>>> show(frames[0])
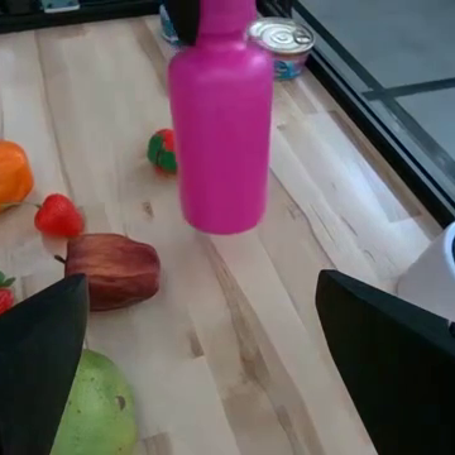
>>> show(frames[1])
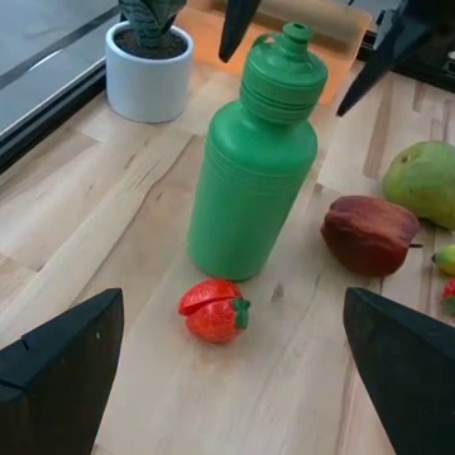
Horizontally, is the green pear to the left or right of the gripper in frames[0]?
left

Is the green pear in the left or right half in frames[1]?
right

